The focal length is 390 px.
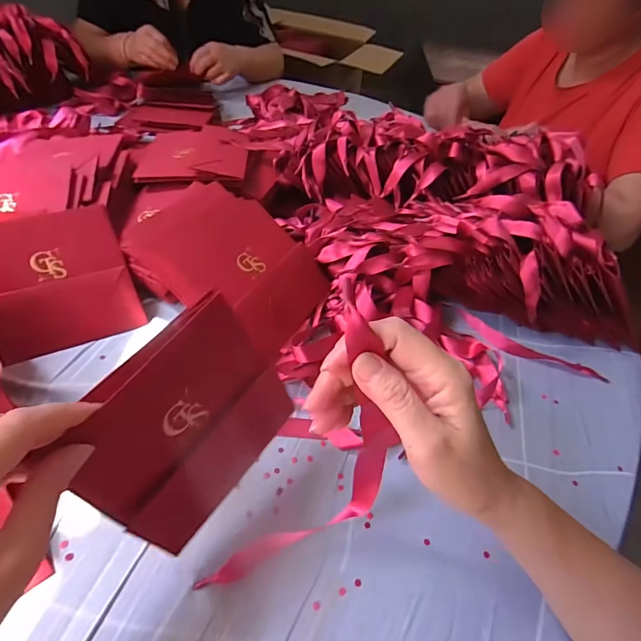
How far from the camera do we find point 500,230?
0.444 m

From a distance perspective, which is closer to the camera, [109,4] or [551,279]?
[551,279]

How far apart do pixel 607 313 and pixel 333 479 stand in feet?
1.200

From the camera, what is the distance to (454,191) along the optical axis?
0.544m

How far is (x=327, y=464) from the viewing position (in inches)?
14.06

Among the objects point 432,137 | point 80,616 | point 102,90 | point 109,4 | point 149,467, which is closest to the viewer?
point 149,467

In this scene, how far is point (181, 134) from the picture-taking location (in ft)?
1.945

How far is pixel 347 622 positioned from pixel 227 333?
0.733 feet

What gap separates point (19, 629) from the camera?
0.887ft

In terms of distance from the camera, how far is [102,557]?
302 millimetres

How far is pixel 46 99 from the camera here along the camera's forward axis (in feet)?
2.826

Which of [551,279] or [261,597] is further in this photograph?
[551,279]

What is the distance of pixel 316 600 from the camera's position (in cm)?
28.6

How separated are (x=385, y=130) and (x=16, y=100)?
2.385 feet

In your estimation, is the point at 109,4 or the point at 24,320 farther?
the point at 109,4

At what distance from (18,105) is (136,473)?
0.889 meters

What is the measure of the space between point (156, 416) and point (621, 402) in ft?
1.533

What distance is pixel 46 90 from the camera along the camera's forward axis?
859 millimetres

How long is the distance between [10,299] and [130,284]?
0.106m

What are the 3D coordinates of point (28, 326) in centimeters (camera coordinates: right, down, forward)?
(-29.9, 0.6, 42.3)

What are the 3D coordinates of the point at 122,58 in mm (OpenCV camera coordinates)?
(-446, -595, 929)

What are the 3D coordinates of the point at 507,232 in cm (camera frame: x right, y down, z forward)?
(21.5, -10.1, 44.0)

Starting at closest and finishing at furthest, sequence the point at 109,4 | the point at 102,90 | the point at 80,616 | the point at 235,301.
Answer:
the point at 80,616
the point at 235,301
the point at 102,90
the point at 109,4
